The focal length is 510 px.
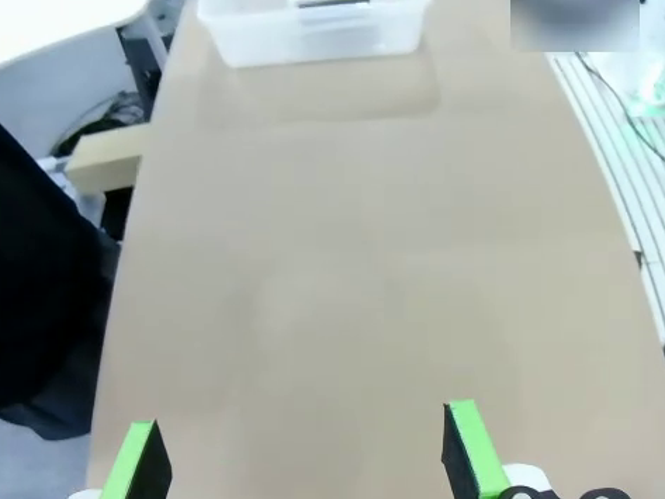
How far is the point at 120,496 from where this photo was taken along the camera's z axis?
0.104 m

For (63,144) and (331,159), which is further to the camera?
(63,144)

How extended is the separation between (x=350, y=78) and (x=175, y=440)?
1.724ft

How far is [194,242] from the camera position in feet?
1.872

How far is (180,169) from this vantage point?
2.079ft

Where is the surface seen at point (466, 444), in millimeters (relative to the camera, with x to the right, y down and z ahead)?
(34, 49, 120)

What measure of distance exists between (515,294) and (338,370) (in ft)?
0.652

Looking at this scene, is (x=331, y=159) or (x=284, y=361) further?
(x=331, y=159)

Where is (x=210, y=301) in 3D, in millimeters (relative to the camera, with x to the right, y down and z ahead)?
(-129, 55, 529)

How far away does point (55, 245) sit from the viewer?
613 millimetres

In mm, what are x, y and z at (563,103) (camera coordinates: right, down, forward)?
(326, -208, 653)

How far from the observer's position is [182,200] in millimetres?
606

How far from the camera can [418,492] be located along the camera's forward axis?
410mm

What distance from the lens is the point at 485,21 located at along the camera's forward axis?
2.498 feet

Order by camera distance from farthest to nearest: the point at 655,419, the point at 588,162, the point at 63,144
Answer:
the point at 63,144 > the point at 588,162 > the point at 655,419

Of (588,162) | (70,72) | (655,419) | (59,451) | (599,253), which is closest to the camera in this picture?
(655,419)

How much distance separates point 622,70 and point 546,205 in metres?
0.496

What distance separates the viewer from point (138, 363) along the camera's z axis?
1.627ft

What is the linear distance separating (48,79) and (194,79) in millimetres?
2069

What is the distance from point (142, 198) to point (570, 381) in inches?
21.07

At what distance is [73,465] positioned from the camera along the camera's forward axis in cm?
134.0

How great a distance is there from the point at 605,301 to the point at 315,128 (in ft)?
1.337

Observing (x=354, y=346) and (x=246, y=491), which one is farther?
(x=354, y=346)
